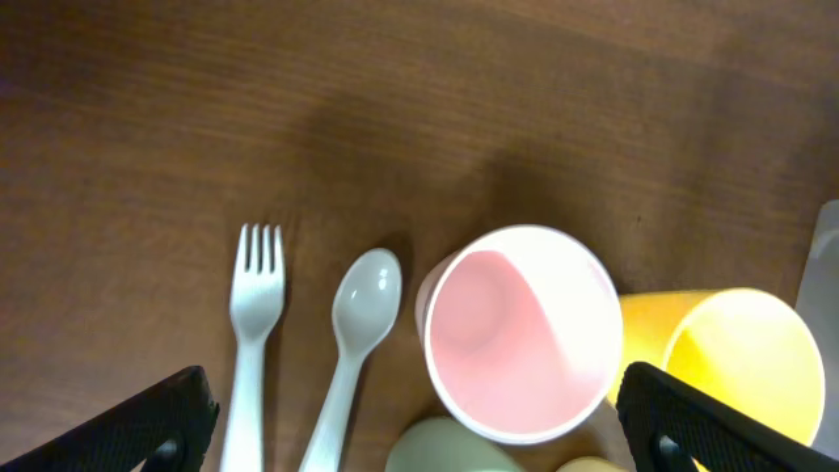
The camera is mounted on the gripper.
**Question:** If the pink cup located at <519, 325> and the white fork located at <257, 293> exchange spots in this image, where does the pink cup located at <519, 325> sit relative to the white fork located at <257, 293>, left or right?
A. right
B. left
**Answer:** B

**Question:** Which direction, left or right, must x grow across the image so that the pale utensil located at <365, 307> gets a larger x than the yellow cup located at <726, 338>?
A. right
B. left
**Answer:** B

**Question:** If I drag the pale utensil located at <365, 307> straight toward the yellow cup located at <726, 338>, which way does it move in the image, left or right?
A. right
B. left
**Answer:** A

